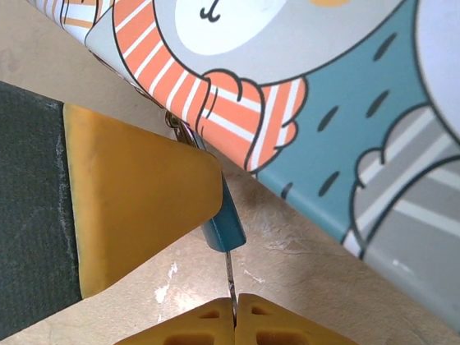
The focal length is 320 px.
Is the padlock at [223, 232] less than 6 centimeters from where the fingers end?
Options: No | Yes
Yes
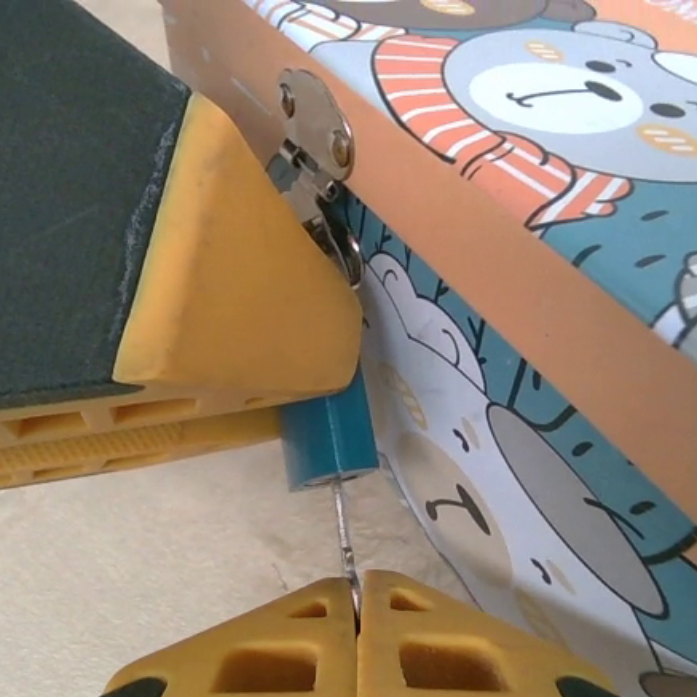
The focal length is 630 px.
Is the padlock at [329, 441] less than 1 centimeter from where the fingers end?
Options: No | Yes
No
